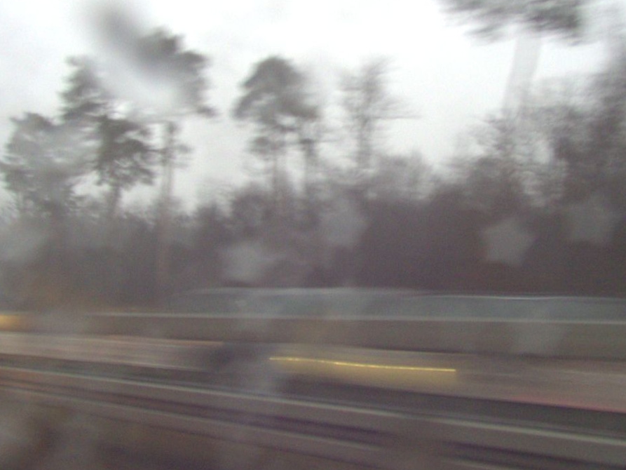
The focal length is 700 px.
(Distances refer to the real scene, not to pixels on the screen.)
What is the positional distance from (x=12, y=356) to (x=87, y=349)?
2452 millimetres

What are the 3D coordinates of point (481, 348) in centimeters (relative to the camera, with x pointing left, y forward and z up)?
(-88, 367, -58)

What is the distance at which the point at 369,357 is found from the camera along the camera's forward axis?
4.11m

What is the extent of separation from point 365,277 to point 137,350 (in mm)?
2271

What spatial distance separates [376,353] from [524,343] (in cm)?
89

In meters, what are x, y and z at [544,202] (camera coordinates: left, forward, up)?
(-10.42, 31.94, 1.38)

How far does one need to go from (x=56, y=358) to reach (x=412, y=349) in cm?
491

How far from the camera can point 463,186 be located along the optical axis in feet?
109

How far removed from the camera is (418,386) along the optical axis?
749cm

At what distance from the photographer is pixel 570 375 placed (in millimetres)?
3411

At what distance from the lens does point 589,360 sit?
130 inches

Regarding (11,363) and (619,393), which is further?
(11,363)

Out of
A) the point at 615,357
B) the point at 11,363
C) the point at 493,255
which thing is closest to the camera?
the point at 615,357

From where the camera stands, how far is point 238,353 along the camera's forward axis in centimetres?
476

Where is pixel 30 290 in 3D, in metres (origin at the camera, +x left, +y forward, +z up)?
(23.54, 57.54, -4.54)

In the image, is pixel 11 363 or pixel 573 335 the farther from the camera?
pixel 11 363

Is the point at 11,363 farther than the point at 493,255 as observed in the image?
No

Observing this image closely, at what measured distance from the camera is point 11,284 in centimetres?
5691

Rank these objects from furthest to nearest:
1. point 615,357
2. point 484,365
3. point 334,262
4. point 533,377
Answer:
point 334,262
point 484,365
point 533,377
point 615,357

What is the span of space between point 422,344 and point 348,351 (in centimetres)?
50

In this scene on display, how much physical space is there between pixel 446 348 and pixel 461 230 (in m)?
29.1

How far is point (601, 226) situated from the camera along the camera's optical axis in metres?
28.4

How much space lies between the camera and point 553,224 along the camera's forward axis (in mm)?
30985
